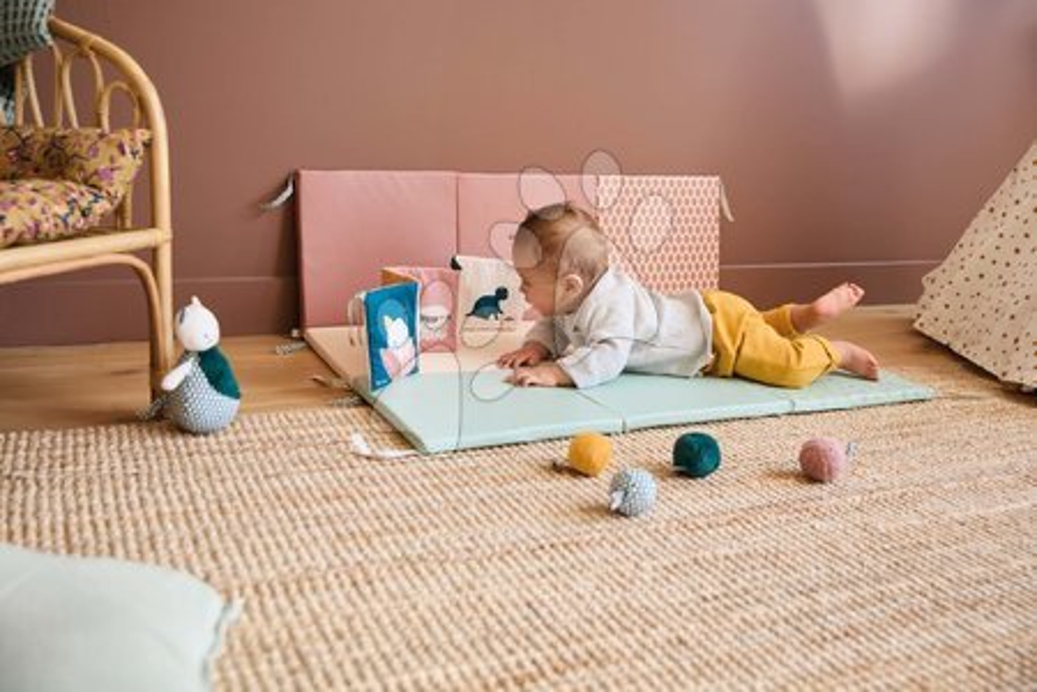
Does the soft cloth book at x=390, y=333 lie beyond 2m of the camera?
yes
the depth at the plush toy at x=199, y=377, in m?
Roughly 2.17m from the viewpoint.
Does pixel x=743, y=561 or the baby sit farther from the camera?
The baby is further.
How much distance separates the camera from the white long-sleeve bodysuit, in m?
It's 2.47m away.
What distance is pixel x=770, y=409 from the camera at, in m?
Its depth is about 2.41m.
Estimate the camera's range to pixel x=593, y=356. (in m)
About 2.44m from the camera.
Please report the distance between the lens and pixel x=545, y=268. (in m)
Pixel x=545, y=268 sits about 2.45m away.
